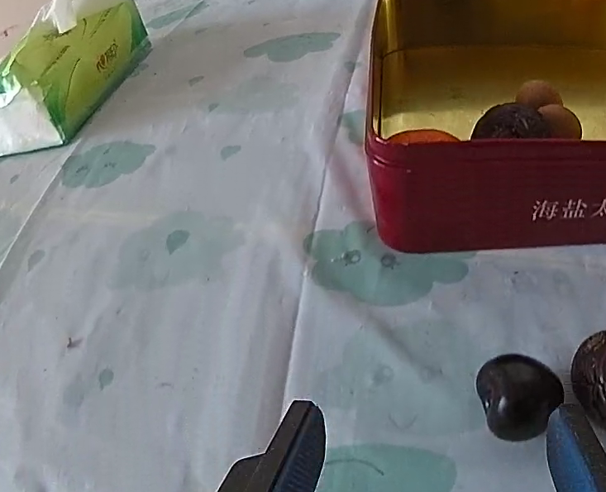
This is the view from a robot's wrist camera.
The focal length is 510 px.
**Which is nearer to the camera, would you say: the spot at pixel (226,128) or the spot at pixel (457,426)?**
The spot at pixel (457,426)

**What's the camera's distance to the spot at pixel (19,119)?**
31.7 cm

**Which lies at the greater depth: the spot at pixel (207,407) or the spot at pixel (307,413)?**
The spot at pixel (207,407)

**Give the depth of the spot at pixel (107,35) relative to the camera.**
34.7 cm

**The spot at pixel (546,143) — depth?**
15.0 cm

